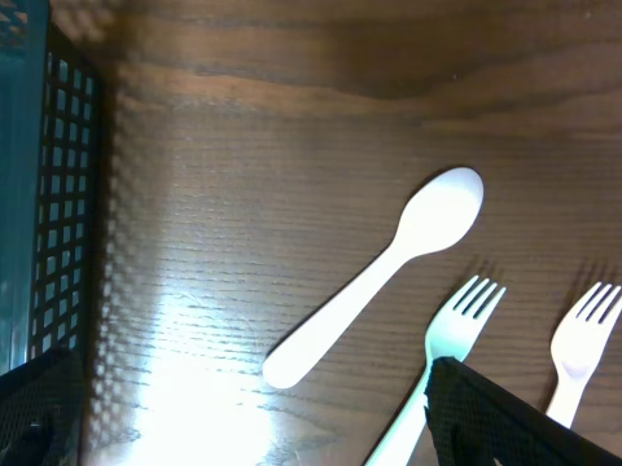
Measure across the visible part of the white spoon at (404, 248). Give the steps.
Real size ≈ 16.2 cm
Endpoints: (270, 383), (478, 176)
Apparent size = sqrt((478 - 270)^2 + (383 - 176)^2) = 293 px
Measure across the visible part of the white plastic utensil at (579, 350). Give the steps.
Real size ≈ 2.7 cm
Endpoints: (552, 338), (600, 359)
Apparent size = sqrt((600 - 552)^2 + (359 - 338)^2) = 52 px
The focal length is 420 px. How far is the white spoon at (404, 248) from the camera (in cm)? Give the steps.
Depth = focal length * real size / apparent size = 420 * 16.2 / 293 = 23.2 cm
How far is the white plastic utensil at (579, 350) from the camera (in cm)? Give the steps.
Depth = focal length * real size / apparent size = 420 * 2.7 / 52 = 21.8 cm
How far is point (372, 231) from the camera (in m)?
0.230
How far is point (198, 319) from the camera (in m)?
0.243
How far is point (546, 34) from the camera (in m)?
0.213
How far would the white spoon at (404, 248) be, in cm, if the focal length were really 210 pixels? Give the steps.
Depth = focal length * real size / apparent size = 210 * 16.2 / 293 = 11.6 cm
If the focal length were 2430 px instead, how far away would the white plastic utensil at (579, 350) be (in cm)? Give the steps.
Depth = focal length * real size / apparent size = 2430 * 2.7 / 52 = 126.2 cm
